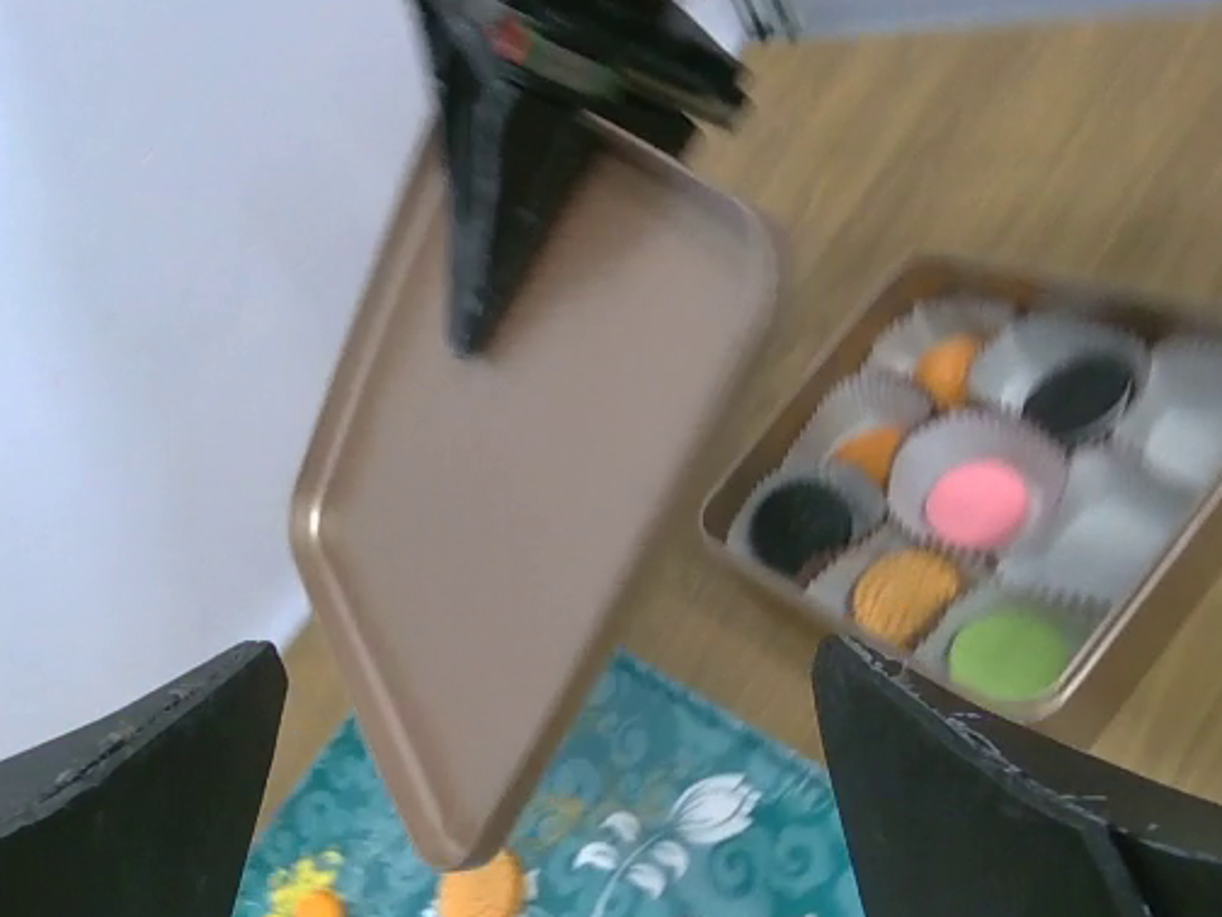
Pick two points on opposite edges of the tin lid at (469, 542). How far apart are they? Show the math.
Actual size ≈ 18.5 cm
Edges: (379, 766), (632, 141)
Apparent size = √((632 - 379)² + (766 - 141)²) = 674 px
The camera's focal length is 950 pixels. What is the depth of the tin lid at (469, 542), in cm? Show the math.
Distance = focal length × actual size / apparent size = 950 × 18.5 / 674 = 26.1 cm
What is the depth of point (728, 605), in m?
0.480
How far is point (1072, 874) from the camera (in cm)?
7.7
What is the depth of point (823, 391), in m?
0.469
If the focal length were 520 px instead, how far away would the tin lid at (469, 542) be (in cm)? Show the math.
Distance = focal length × actual size / apparent size = 520 × 18.5 / 674 = 14.3 cm
